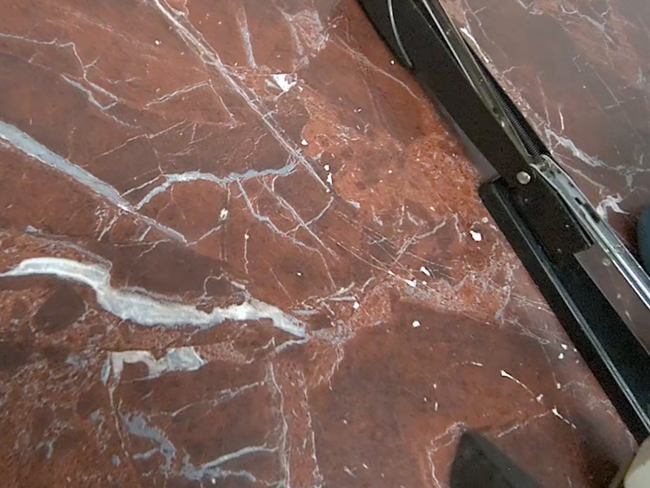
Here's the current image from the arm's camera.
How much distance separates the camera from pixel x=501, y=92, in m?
0.280 m.
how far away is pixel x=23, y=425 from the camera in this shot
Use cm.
14.1 cm.
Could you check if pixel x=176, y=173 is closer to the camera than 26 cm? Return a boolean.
True
